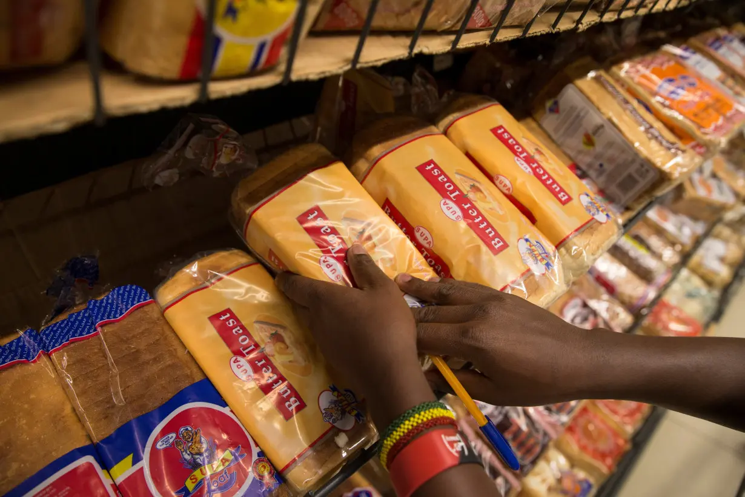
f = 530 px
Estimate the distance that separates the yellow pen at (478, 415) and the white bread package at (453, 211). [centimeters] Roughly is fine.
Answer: 21 centimeters
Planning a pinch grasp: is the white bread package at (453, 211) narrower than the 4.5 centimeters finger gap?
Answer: No
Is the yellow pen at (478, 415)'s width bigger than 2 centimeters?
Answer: No
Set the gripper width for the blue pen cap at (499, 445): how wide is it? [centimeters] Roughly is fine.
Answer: 1 centimeter
